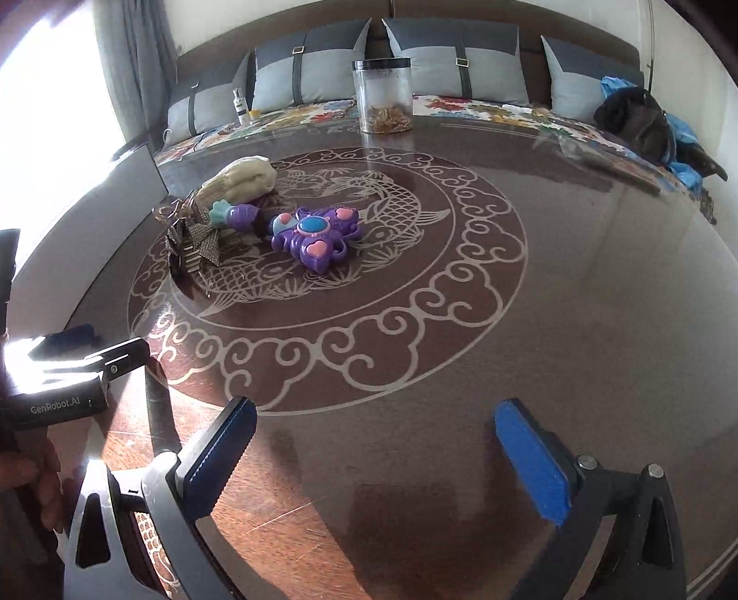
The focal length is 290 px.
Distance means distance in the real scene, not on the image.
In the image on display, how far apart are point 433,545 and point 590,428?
0.089 m

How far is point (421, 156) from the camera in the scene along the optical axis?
29.4 centimetres

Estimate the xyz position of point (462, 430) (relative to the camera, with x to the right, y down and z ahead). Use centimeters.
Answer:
(4.0, 5.5, 10.8)

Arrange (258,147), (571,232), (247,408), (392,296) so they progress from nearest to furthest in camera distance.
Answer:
(247,408)
(392,296)
(571,232)
(258,147)

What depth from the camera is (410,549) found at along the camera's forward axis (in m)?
0.078

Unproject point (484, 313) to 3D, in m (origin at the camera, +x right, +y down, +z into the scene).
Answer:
(0.063, 0.007, 0.147)

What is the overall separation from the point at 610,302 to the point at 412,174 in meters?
0.209

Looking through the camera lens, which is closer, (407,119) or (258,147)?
(407,119)

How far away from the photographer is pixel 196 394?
132 mm

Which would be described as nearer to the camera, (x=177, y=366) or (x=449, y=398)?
(x=449, y=398)

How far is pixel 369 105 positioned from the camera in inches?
13.76

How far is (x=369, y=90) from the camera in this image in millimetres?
330

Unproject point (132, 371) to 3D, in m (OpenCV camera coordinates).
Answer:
(-0.166, 0.047, 0.145)

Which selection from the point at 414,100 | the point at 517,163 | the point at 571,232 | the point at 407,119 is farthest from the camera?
the point at 414,100

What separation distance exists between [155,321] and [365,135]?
1.162 ft

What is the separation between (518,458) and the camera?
8.1cm

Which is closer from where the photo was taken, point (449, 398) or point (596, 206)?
point (449, 398)

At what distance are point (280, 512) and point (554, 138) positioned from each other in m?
0.575

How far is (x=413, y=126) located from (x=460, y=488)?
455 millimetres

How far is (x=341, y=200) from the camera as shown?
0.786ft

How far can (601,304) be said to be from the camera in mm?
139

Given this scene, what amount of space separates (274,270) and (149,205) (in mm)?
320

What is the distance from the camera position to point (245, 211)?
194mm
